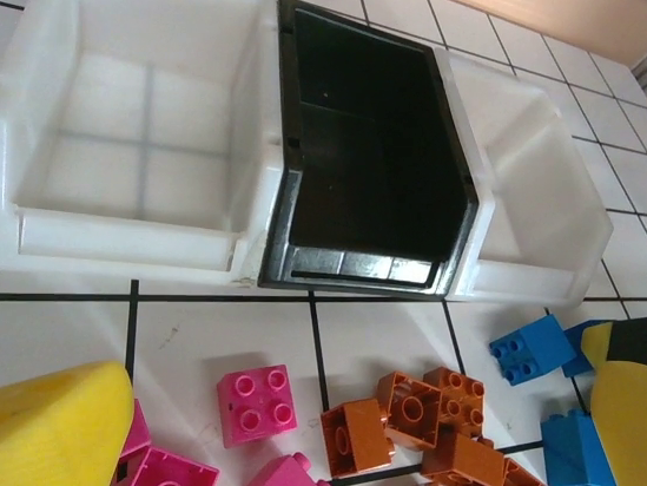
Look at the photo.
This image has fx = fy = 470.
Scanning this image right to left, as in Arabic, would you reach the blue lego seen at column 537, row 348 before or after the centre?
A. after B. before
B
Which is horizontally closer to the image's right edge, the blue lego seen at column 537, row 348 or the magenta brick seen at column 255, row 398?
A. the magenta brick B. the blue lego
B
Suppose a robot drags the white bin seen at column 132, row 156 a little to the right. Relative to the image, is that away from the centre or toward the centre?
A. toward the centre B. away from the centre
A
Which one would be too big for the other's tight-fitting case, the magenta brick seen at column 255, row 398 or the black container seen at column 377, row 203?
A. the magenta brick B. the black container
B
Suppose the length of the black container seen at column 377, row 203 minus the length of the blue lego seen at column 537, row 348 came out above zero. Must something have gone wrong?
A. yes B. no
B
